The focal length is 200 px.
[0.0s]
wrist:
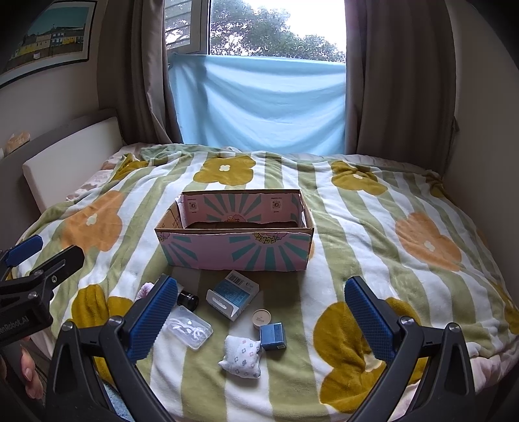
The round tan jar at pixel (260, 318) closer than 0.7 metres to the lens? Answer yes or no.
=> Yes
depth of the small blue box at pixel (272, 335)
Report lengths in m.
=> 0.283
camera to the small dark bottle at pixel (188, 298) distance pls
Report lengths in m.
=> 0.346
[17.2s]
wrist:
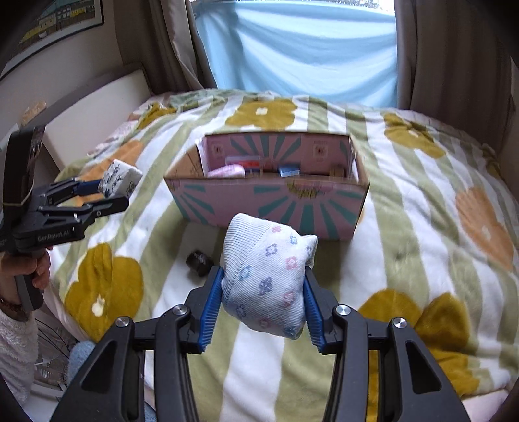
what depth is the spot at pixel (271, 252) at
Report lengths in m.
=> 0.103
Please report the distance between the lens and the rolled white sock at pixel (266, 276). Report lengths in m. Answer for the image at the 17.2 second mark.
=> 0.095
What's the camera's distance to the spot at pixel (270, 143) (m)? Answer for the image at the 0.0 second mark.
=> 1.201
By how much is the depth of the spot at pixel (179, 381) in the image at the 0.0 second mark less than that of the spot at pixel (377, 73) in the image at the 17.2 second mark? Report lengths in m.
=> 0.469
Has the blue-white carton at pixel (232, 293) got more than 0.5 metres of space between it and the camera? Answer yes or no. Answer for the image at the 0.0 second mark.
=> No
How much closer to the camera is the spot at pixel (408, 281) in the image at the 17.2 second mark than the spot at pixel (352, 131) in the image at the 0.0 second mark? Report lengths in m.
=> 0.743
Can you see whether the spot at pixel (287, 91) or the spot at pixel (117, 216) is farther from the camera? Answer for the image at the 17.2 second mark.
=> spot at pixel (287, 91)
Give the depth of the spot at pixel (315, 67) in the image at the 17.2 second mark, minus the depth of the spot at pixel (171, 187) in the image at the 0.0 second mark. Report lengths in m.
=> 0.160
